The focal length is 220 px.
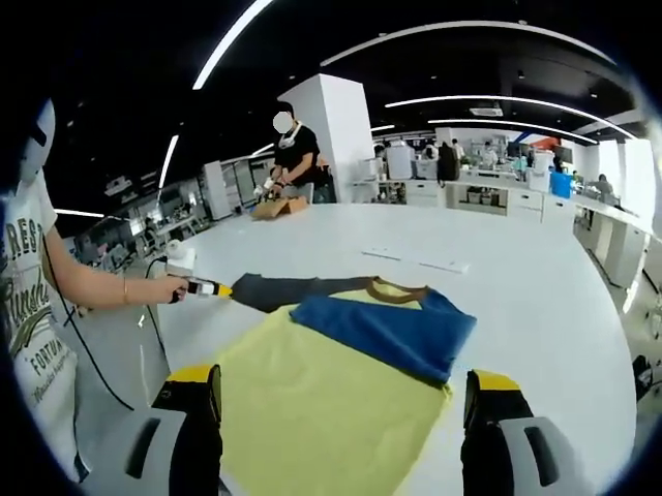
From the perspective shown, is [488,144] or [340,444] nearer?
[340,444]

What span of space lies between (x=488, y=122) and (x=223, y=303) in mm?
7112

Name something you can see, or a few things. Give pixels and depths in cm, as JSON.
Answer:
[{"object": "brown collar", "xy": [398, 295], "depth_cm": 41.6}, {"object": "grey sleeve", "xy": [295, 290], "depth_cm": 49.4}]

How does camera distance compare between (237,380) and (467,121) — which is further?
(467,121)

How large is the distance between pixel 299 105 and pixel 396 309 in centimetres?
328.5

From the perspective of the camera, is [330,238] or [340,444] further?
[330,238]

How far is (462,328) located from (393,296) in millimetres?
153

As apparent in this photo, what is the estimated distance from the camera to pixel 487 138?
4.229 meters

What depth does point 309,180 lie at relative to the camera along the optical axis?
158.8 cm

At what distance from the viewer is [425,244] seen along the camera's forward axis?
2.048 feet

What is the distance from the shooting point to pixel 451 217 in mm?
838

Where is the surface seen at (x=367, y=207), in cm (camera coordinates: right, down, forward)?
(15.4, -34.4, 119.6)

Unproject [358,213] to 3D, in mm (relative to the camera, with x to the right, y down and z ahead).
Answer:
(93, -281, 1100)

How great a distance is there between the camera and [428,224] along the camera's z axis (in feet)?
2.573

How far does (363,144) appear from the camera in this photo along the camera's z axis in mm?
2891

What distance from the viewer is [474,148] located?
4.523m

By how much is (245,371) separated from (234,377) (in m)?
0.022

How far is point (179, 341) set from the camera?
37.0 centimetres
